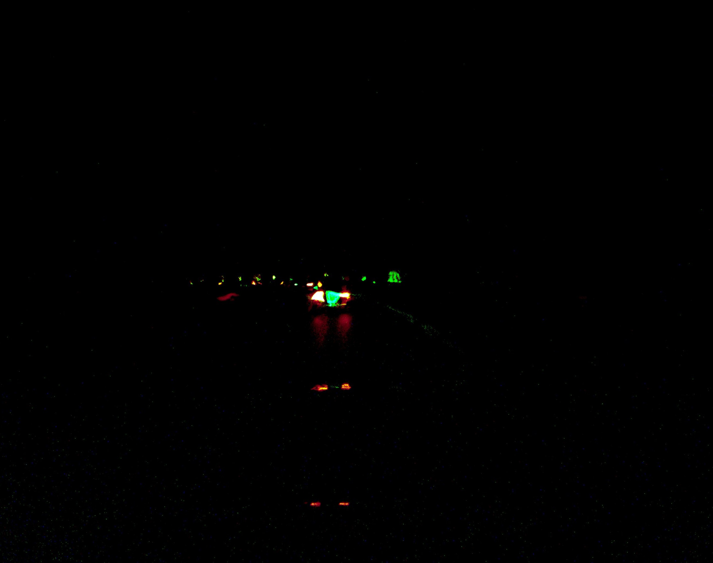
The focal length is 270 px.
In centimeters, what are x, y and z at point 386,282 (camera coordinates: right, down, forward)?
(257, 24, 2810)

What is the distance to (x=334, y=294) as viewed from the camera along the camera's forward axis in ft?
40.7

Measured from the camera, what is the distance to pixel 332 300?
12325 millimetres

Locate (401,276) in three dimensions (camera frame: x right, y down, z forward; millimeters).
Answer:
(4203, -358, 28238)

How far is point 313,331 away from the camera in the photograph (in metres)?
8.19

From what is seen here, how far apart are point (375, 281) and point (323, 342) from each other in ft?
79.9

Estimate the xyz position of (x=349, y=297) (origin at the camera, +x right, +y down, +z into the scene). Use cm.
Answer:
(-57, 82, 1241)

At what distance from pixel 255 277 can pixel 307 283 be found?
2414cm

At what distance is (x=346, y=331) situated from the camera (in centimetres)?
816

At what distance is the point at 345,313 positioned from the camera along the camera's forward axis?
40.2 feet

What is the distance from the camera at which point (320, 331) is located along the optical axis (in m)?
8.03

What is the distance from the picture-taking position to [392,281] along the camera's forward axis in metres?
28.1

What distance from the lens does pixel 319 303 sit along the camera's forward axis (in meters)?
12.2

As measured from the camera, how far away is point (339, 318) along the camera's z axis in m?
11.2
